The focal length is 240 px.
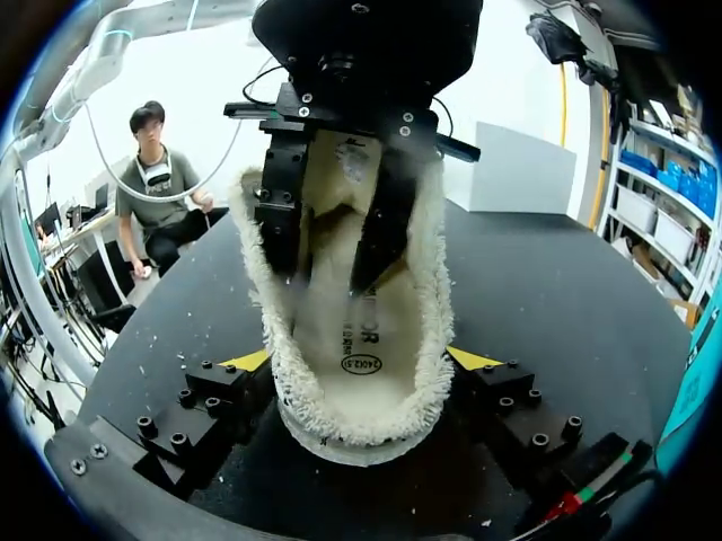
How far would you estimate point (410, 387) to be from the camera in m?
0.09

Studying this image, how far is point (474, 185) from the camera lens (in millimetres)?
315

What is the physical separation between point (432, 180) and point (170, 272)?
27.3 centimetres

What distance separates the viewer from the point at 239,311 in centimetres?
15.8

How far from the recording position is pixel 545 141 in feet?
0.92

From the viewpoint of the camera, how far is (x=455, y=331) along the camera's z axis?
13.9 centimetres

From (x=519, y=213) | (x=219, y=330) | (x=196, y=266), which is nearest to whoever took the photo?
(x=219, y=330)

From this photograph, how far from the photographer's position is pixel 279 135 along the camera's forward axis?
10.0cm

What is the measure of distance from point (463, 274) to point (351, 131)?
150 mm

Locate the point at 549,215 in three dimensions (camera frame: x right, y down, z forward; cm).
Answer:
(36.3, -10.1, 35.0)

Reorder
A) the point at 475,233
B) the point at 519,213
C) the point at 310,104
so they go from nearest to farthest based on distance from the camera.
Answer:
the point at 310,104 < the point at 475,233 < the point at 519,213

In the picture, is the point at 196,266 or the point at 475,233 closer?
the point at 196,266

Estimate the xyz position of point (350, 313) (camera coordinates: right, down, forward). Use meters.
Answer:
(-0.007, 0.024, 0.124)

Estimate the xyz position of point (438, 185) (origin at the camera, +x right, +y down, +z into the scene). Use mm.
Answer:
(36, -39, 104)

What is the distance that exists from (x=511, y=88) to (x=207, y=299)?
6.656 ft

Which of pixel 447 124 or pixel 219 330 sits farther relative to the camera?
pixel 447 124

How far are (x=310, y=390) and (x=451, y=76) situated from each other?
13.8 centimetres

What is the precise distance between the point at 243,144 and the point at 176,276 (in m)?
1.48

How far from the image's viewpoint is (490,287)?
6.98 inches

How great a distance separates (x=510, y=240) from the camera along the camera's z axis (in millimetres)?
252

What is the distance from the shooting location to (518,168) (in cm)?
30.5

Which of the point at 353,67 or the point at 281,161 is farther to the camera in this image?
the point at 281,161

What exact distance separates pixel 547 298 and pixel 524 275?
1.43 inches
